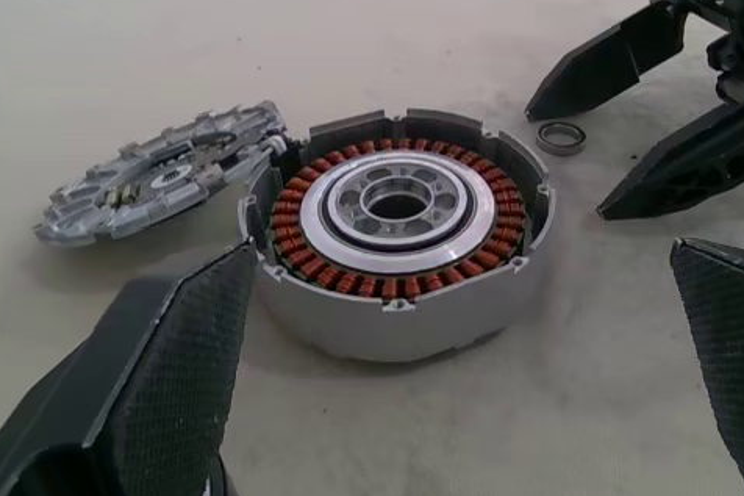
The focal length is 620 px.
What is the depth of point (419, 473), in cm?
14.4
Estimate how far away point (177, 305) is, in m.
0.07
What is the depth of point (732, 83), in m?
0.23
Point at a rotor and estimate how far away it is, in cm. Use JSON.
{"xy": [163, 169], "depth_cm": 22.6}
